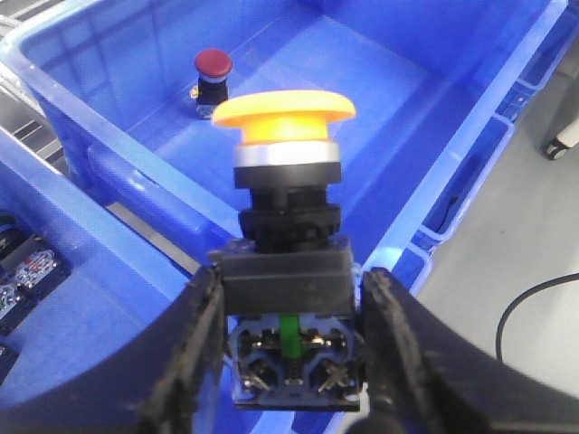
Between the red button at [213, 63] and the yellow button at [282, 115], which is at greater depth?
The red button.

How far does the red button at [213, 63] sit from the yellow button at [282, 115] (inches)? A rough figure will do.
Roughly 15 inches.

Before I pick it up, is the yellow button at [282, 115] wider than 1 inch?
No.

